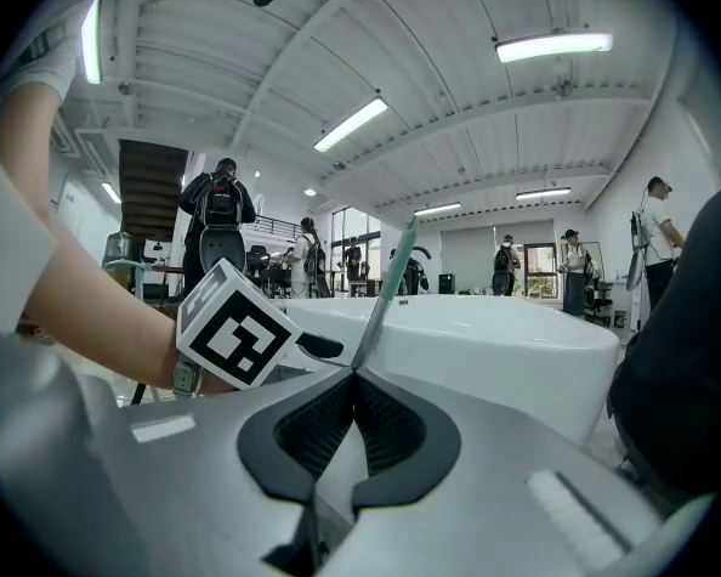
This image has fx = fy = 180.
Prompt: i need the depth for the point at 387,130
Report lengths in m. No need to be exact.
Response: I'd say 2.16 m.

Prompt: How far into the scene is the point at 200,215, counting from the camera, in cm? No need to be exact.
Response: 104 cm or so.

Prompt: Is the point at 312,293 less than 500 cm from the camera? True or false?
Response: True

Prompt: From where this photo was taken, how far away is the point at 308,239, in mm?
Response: I'd estimate 2356 mm.

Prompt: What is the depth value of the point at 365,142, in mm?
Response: It's about 2455 mm away.

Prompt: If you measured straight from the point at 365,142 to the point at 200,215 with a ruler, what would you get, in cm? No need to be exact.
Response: The distance is about 261 cm.

